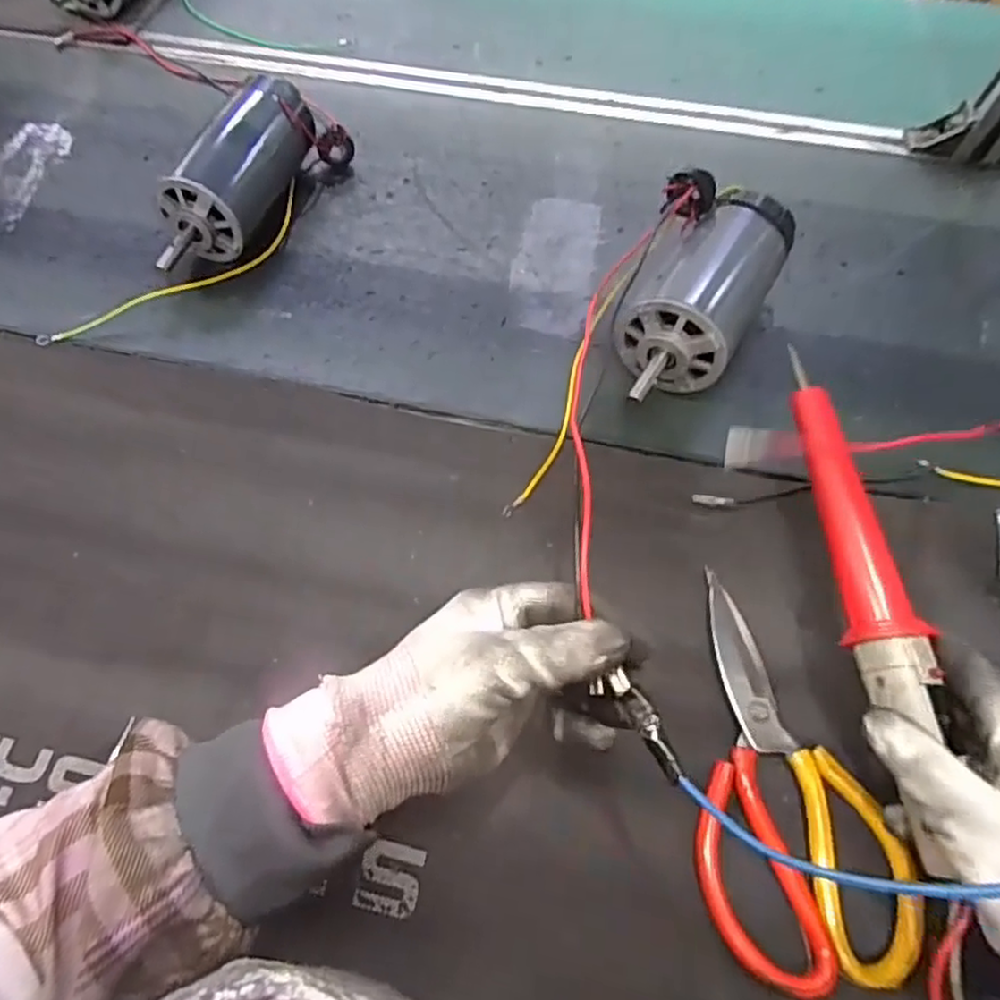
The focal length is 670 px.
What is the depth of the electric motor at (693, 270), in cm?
50.3
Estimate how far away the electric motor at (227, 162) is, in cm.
58.0
